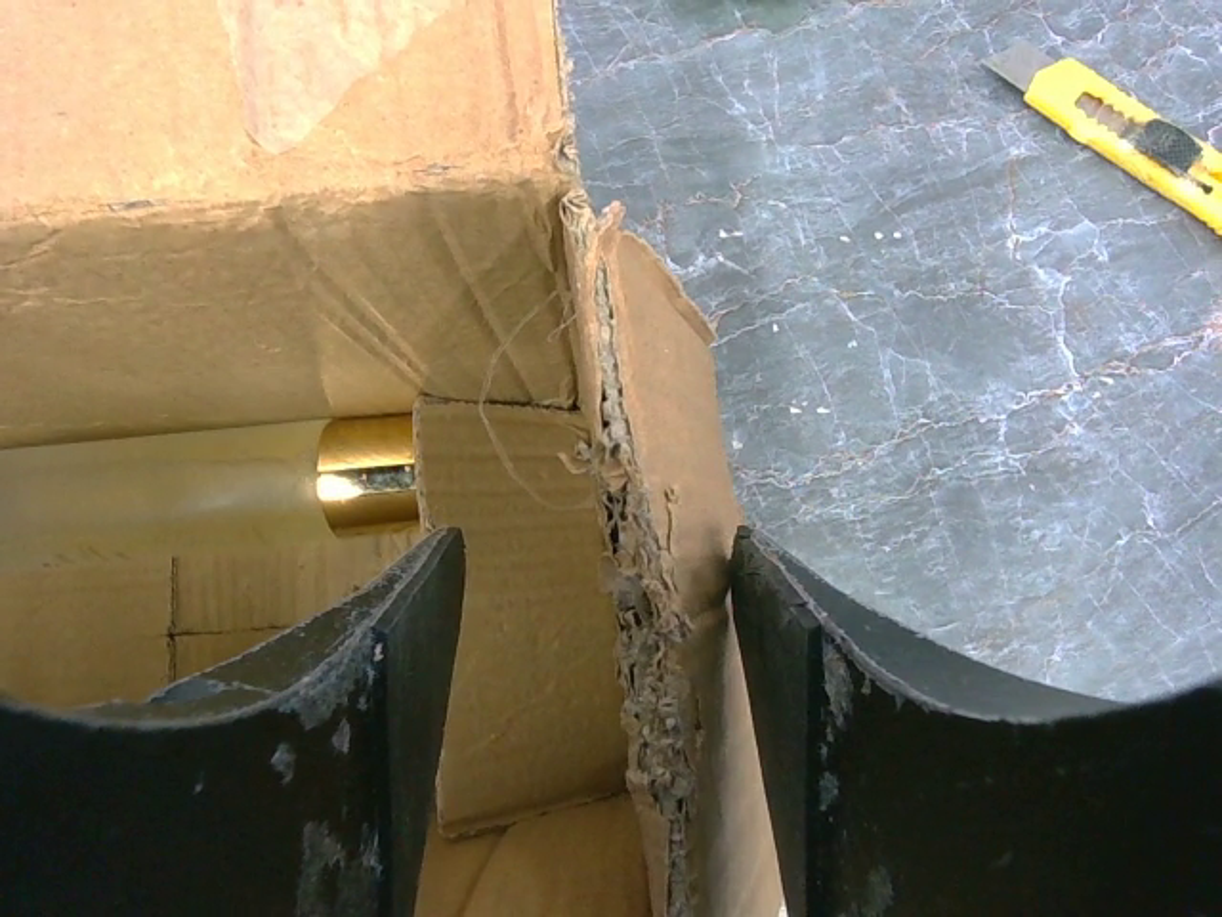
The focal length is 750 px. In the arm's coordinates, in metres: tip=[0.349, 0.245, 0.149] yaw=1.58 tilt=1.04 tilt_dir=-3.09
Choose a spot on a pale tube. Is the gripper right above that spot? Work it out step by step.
Pale tube: at (312, 478)
Going straight down, the gripper lands at: (596, 551)
Error right in the image ≈ -0.100 m
Error up in the image ≈ 0.027 m
Image right, in the arm's axes = (cos(yaw), sin(yaw)) = (cos(1.58), sin(1.58)) = (-0.009, 1.000)
Image up, in the arm's axes = (-sin(yaw), cos(yaw)) = (-1.000, -0.009)
Move = error right × image right + error up × image up = -0.100 × (-0.009, 1.000) + 0.027 × (-1.000, -0.009) = (-0.026, -0.100) m
New position = tip + move = (0.349, 0.245) + (-0.026, -0.100) = (0.323, 0.145) m
Length of the move = √((-0.026)² + (-0.100)²) = 0.103 m
Lined up (within 0.02 m)? 0.103 ≥ 0.02, so no
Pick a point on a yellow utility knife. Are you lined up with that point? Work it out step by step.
Yellow utility knife: at (1100, 115)
Going straight down, the gripper lands at: (596, 551)
Error right in the image ≈ 0.189 m
Error up in the image ≈ 0.169 m
Image right, in the arm's axes = (cos(yaw), sin(yaw)) = (cos(1.58), sin(1.58)) = (-0.009, 1.000)
Image up, in the arm's axes = (-sin(yaw), cos(yaw)) = (-1.000, -0.009)
Move = error right × image right + error up × image up = 0.189 × (-0.009, 1.000) + 0.169 × (-1.000, -0.009) = (-0.171, 0.187) m
New position = tip + move = (0.349, 0.245) + (-0.171, 0.187) = (0.178, 0.432) m
Length of the move = √((-0.171)² + 0.187²) = 0.253 m
Lined up (within 0.02 m)? 0.253 ≥ 0.02, so no
